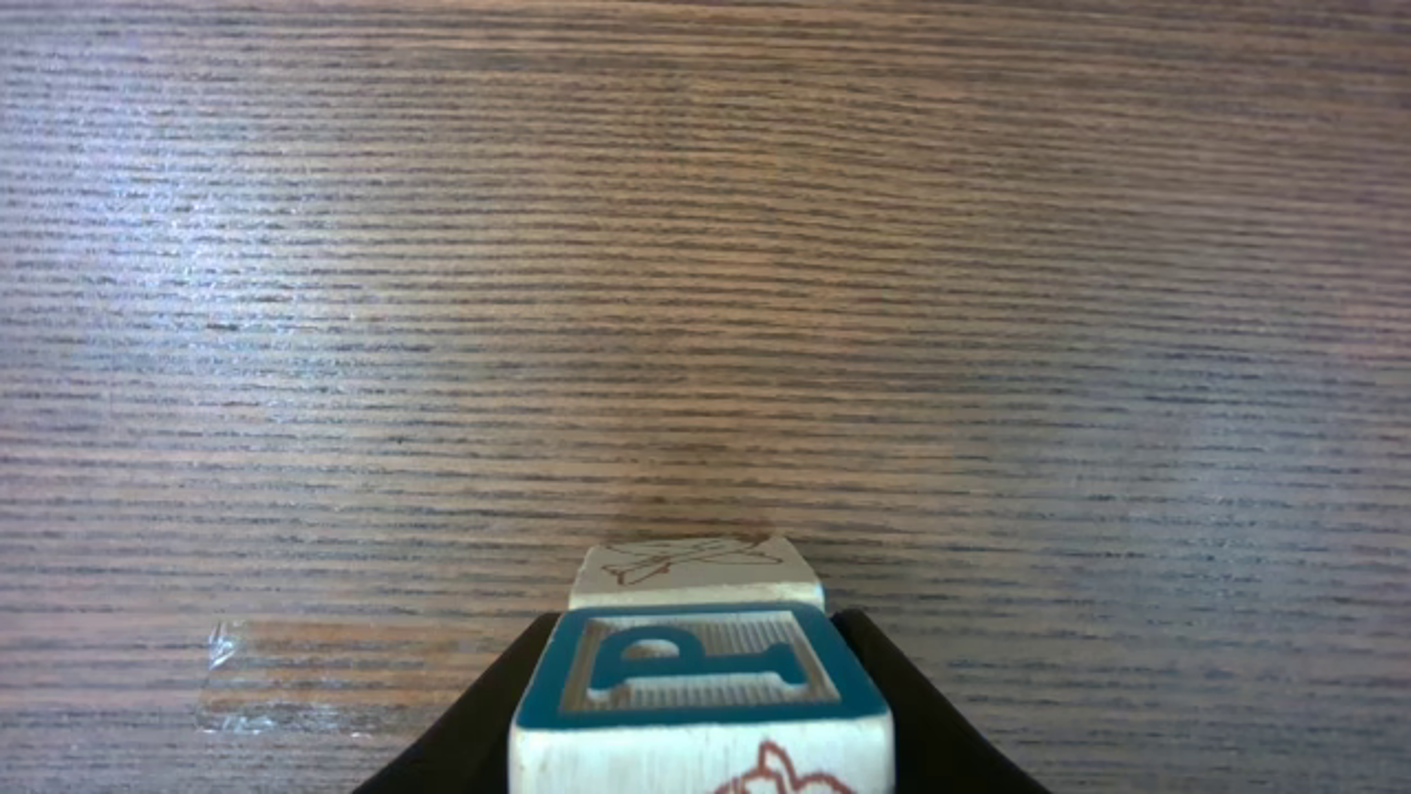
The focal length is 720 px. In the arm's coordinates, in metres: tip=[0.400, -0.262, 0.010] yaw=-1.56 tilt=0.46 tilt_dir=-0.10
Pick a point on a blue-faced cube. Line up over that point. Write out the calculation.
Blue-faced cube: pixel (688, 698)
Spot straight below the gripper: (695, 609)
Offset right in the image ≈ -0.003 m
Offset up in the image ≈ 0.009 m, after correcting for the viewing angle (in raw pixels, the point is below the landing spot)
Image right, in the arm's axes = (cos(yaw), sin(yaw)) = (cos(-1.56), sin(-1.56)) = (0.011, -1.000)
Image up, in the arm's axes = (-sin(yaw), cos(yaw)) = (1.000, 0.011)
Move = offset right × image right + offset up × image up = -0.003 × (0.011, -1.000) + 0.009 × (1.000, 0.011) = (0.009, 0.003) m
Goal = tip + move = (0.400, -0.262) + (0.009, 0.003) = (0.409, -0.259) m
Length of the move = √(0.009² + 0.003²) = 0.009 m
Lined up before moving (within 0.02 m)? 0.009 < 0.02, so yes
